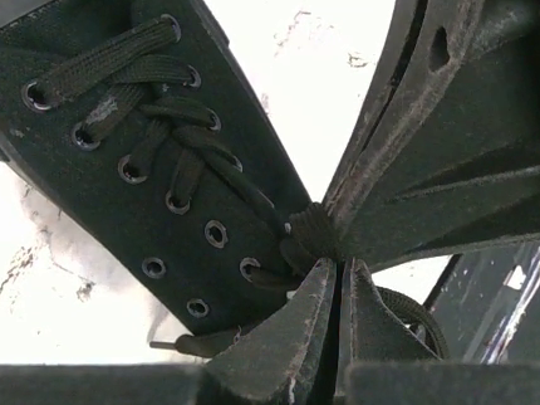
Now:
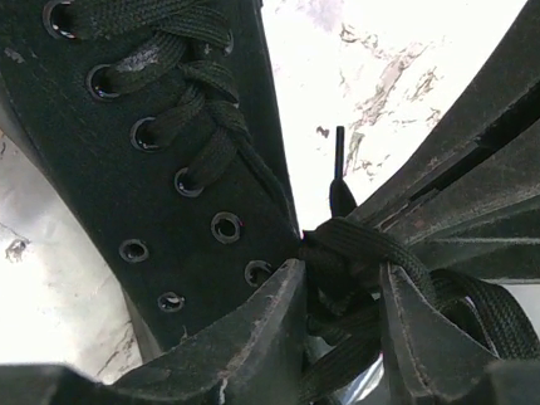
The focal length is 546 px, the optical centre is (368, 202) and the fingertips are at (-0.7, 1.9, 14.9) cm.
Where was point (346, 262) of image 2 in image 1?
[313, 249]
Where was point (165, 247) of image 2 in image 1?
[176, 260]
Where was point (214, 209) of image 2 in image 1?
[203, 220]
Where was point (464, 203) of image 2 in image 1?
[381, 142]
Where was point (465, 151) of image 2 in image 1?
[385, 97]
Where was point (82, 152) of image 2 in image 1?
[87, 195]
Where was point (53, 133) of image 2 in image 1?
[62, 185]
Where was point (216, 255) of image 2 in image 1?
[217, 260]
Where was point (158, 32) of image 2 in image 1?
[113, 84]
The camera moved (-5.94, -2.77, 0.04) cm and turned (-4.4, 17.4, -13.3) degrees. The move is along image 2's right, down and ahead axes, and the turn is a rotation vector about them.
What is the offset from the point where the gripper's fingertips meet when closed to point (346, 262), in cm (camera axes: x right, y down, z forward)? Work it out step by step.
In image 1: (313, 249)
Lens distortion: small
Corrected for the turn = (313, 249) rotated by (4.4, -17.4, 13.3) degrees = (131, 174)
Disparity in x = 131 - 346 = -215 px
Pixels from centre = 131 - 368 = -237 px
Depth = (focal length * move right - pixels from centre * move ahead) / disparity = (546 * (-5.94) - (-237) * 0.04) / (-215) = (-3243.24 - (-9.48)) / (-215) = -3233.76 / (-215) = 15.0 cm
Right of the camera = (x - centre x) * depth / focal length = (346 - 368) * 15.0 / 546 = -0.6 cm
Down from the camera = (y - centre y) * depth / focal length = (262 - 202) * 15.0 / 546 = 1.6 cm
From the fingertips = (right, down, depth) - fingertips = (-0.6, 1.6, 15.0) - (-0.7, 1.9, 14.9) = (0.1, -0.3, 0.1) cm
If I closed now, would that point be between the fingertips? yes
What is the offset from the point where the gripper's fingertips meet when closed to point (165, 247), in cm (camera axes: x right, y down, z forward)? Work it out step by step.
In image 1: (176, 260)
Lens distortion: small
Corrected for the turn = (176, 260) rotated by (4.4, -17.4, 13.3) degrees = (-43, 149)
Disparity in x = -43 - 165 = -208 px
Pixels from centre = -43 - 368 = -411 px
Depth = (focal length * move right - pixels from centre * move ahead) / disparity = (546 * (-5.94) - (-411) * 0.04) / (-208) = (-3243.24 - (-16.44)) / (-208) = -3226.8 / (-208) = 15.5 cm
Right of the camera = (x - centre x) * depth / focal length = (165 - 368) * 15.5 / 546 = -5.8 cm
Down from the camera = (y - centre y) * depth / focal length = (247 - 202) * 15.5 / 546 = 1.3 cm
From the fingertips = (right, down, depth) - fingertips = (-5.8, 1.3, 15.5) - (-0.7, 1.9, 14.9) = (-5.1, -0.6, 0.6) cm
If I closed now, would that point be between the fingertips? no
